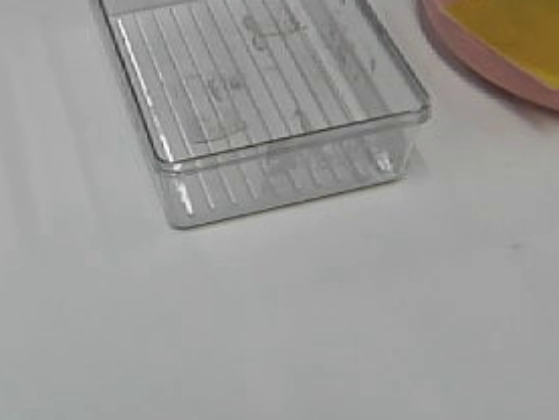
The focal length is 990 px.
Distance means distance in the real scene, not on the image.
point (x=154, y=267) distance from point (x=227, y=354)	5.9 centimeters
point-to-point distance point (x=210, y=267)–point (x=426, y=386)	11.1 centimeters
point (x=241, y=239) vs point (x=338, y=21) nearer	point (x=241, y=239)
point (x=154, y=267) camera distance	45.7 centimeters
